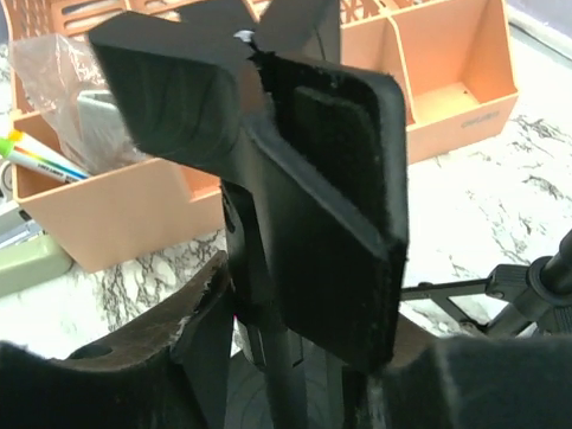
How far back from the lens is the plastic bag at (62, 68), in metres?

Close to 0.198 m.

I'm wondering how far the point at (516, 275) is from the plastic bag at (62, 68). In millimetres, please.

roughly 217 mm

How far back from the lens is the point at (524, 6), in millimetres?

About 436 mm.

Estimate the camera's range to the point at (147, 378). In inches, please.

It's roughly 2.4 in from the lens.

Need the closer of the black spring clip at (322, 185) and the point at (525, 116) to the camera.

The nearer one is the black spring clip at (322, 185).

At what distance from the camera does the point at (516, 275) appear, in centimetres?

20.1 cm.

